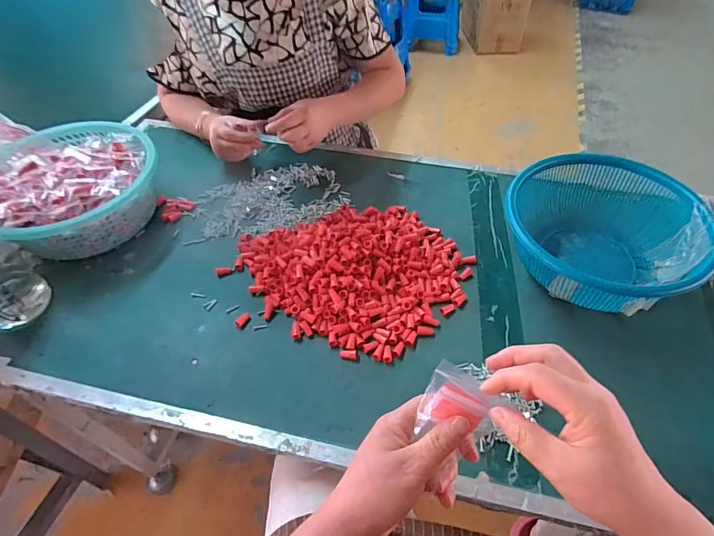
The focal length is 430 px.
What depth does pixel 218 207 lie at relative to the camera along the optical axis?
0.799 meters

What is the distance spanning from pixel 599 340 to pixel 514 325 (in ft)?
0.388

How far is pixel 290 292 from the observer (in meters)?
0.639

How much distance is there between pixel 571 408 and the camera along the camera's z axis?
27.1cm

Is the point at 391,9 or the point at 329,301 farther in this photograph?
the point at 391,9

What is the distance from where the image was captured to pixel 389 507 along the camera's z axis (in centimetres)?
30.6

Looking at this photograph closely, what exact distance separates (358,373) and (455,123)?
2081 mm

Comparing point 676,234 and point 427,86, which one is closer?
point 676,234

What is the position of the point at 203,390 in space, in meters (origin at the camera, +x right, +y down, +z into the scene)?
(-0.199, 0.160, 0.580)

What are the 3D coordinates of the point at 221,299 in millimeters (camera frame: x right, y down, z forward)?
(-202, 48, 667)

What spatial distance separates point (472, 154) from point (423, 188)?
1.436 metres

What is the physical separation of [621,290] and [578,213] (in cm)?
25.1

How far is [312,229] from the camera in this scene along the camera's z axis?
0.696 meters

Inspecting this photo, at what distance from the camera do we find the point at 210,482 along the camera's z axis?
119.0cm

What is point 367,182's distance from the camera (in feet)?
2.719

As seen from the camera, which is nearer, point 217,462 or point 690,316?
point 690,316

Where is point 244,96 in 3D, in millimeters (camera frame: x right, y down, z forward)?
(-229, -352, 901)

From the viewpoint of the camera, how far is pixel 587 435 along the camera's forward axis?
0.864 ft

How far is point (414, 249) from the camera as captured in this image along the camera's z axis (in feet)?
2.211

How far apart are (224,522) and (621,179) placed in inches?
47.93

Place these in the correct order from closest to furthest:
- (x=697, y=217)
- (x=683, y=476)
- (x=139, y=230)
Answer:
(x=683, y=476), (x=697, y=217), (x=139, y=230)

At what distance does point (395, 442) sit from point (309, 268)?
0.356m

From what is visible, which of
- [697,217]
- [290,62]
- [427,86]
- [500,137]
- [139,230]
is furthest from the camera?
[427,86]
